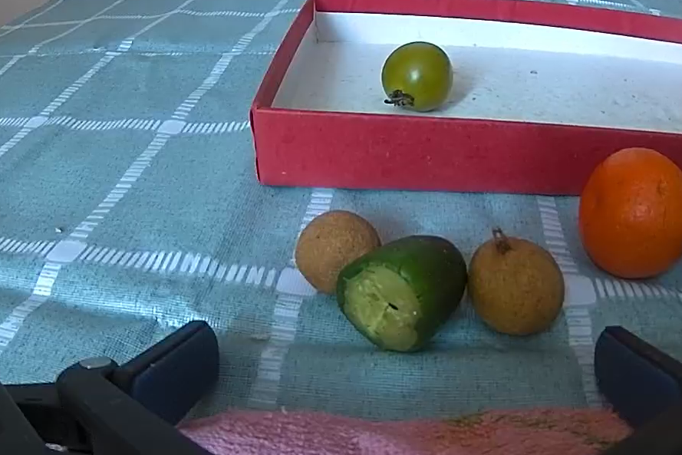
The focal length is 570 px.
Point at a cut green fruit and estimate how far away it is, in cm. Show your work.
Position in the image: (399, 293)
Edges: (362, 332), (442, 238)
Apparent size = sqrt((442 - 362)^2 + (332 - 238)^2) = 123 px
Physical size: about 3.4 cm
Distance from the camera = focal length * physical size / apparent size = 570 * 3.4 / 123 = 15.8 cm
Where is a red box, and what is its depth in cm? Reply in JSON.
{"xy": [574, 85], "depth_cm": 32.8}
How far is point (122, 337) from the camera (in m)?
0.152
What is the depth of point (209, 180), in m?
0.227
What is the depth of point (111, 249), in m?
0.184
